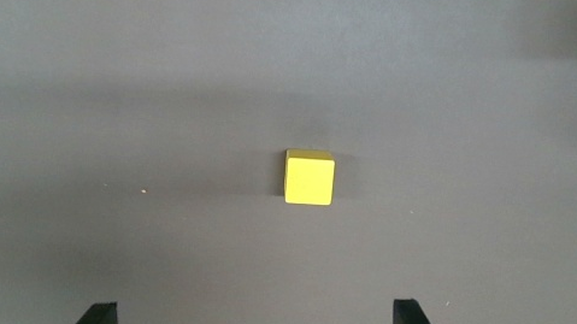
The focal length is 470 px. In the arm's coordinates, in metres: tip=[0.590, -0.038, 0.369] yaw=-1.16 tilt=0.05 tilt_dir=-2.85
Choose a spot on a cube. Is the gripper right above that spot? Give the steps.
Cube: at (308, 178)
Where the gripper would land: (276, 136)
Gap right in the image: about 0.034 m
Gap up in the image: about -0.038 m
Image right, in the arm's axes = (cos(yaw), sin(yaw)) = (cos(-1.16), sin(-1.16)) = (0.399, -0.917)
Image up, in the arm's axes = (-sin(yaw), cos(yaw)) = (0.917, 0.399)
Move = gap right * image right + gap up * image up = 0.034 * (0.399, -0.917) + (-0.038) * (0.917, 0.399) = (-0.021, -0.046) m
New position = tip + move = (0.590, -0.038) + (-0.021, -0.046) = (0.569, -0.084) m
Length of the move = sqrt((-0.021)^2 + (-0.046)^2) = 0.051 m
Lined up (within 0.02 m)? 0.051 >= 0.02, so no
